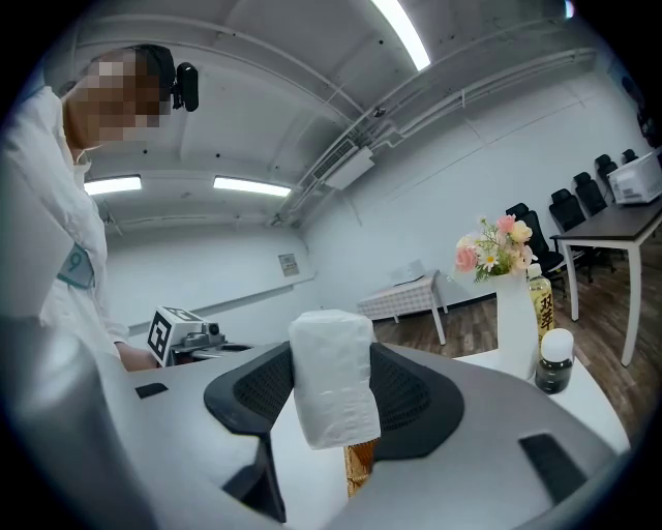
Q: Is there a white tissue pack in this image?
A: Yes.
